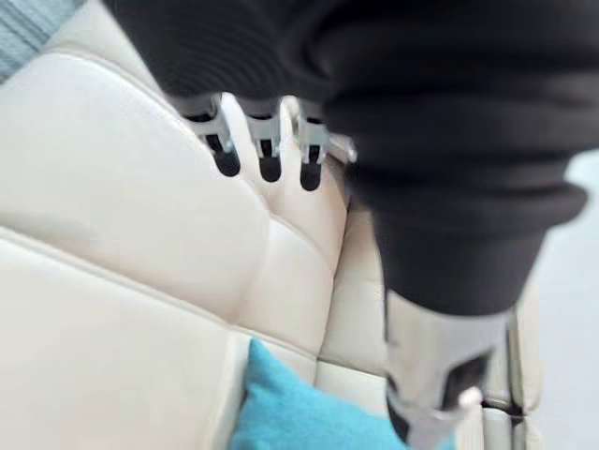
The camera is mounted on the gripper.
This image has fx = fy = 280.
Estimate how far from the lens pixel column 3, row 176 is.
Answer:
8.2 inches
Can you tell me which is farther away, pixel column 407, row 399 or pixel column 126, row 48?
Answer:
pixel column 126, row 48
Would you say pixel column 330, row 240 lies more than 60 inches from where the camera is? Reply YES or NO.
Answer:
NO
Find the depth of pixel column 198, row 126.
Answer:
4.8 inches
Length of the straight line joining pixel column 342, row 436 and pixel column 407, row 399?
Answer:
14.7 inches
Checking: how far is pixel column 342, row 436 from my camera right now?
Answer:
14.8 inches
